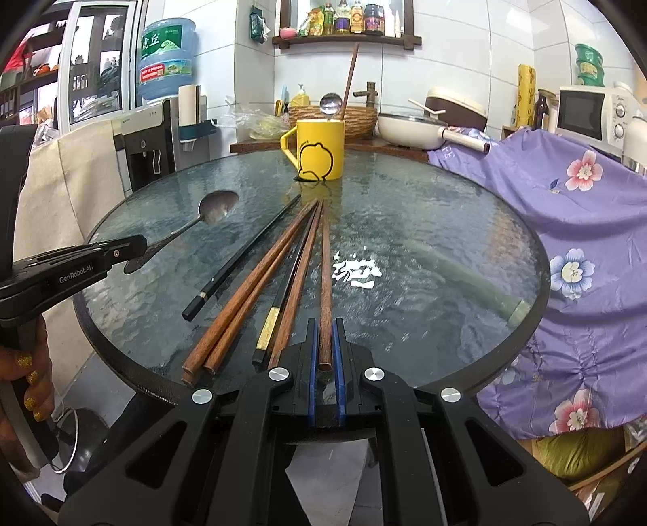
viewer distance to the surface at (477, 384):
110 mm.
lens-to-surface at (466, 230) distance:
279 mm.
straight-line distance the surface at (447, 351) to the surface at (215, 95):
1226 mm.
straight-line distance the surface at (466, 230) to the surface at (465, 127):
901 mm.
